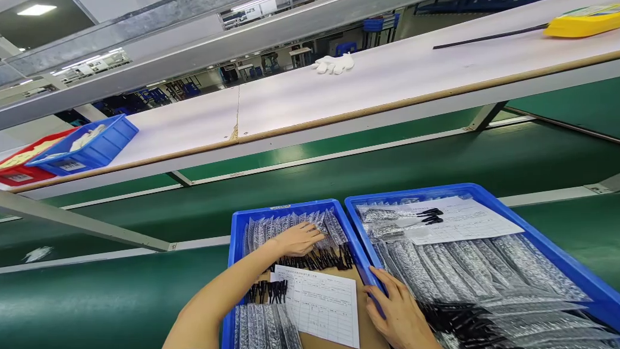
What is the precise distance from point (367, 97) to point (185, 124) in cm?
37.7

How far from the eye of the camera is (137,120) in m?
0.451

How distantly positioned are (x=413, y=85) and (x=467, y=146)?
1.023m

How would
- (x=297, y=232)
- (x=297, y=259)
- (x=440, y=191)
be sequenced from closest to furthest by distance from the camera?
(x=297, y=232)
(x=297, y=259)
(x=440, y=191)

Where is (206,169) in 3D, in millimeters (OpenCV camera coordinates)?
(-718, -47, 1169)

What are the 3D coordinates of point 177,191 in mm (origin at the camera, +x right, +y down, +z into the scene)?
(-781, 140, 963)

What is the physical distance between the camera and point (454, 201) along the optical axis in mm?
692

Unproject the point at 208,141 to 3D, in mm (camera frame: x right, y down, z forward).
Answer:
(-184, -81, 303)

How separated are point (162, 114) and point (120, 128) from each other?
140mm

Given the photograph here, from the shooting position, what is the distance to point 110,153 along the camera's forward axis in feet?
0.972

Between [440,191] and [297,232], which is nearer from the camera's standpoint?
[297,232]

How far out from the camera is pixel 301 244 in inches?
20.67

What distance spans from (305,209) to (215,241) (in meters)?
0.464

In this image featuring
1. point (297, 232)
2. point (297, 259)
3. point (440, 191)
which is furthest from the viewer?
point (440, 191)

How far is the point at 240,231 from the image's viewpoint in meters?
0.608

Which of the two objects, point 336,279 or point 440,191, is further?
point 440,191

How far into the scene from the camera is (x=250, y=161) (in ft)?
3.739

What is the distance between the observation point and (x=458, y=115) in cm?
166.7

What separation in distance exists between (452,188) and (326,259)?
47.5cm

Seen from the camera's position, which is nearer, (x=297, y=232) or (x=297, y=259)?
(x=297, y=232)

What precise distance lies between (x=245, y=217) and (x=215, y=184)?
451 mm

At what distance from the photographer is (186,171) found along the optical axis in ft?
3.716

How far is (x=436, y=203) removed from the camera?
0.688m
